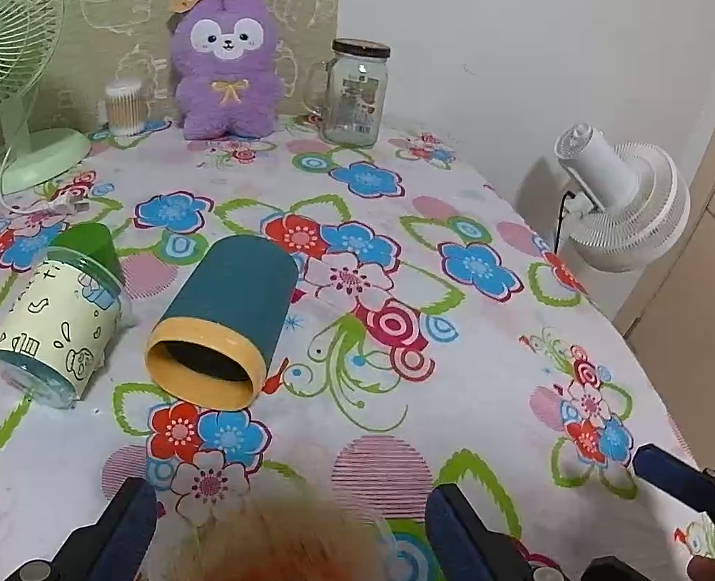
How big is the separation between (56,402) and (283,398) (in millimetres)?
139

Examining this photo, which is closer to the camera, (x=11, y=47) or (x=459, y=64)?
(x=11, y=47)

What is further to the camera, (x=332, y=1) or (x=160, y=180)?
(x=332, y=1)

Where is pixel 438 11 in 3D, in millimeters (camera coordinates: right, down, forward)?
(147, -455, 603)

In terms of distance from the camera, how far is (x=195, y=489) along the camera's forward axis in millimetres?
195

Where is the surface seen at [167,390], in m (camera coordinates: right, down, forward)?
(-0.109, 0.056, 0.232)

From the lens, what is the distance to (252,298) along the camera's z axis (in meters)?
0.24

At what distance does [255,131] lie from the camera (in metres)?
0.54

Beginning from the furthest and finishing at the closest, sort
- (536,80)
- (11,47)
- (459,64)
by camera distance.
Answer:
1. (536,80)
2. (459,64)
3. (11,47)

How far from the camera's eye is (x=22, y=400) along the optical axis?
0.21 meters

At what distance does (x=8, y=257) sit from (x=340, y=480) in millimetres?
348

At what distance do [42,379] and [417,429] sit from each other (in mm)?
218

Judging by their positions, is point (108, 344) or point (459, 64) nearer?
point (108, 344)

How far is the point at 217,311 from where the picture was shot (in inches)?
8.55

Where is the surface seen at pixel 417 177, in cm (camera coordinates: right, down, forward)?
(7.5, -13.9, 52.4)

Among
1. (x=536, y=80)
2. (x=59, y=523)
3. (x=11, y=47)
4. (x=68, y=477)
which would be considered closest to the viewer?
(x=59, y=523)

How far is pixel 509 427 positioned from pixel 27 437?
30.0 cm

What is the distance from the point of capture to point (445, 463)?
236mm

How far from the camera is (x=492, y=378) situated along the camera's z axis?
0.961 ft

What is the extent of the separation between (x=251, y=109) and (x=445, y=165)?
0.859 feet

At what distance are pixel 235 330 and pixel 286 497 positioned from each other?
9.0 centimetres

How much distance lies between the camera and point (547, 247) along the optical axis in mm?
463

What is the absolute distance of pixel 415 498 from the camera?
8.50 inches
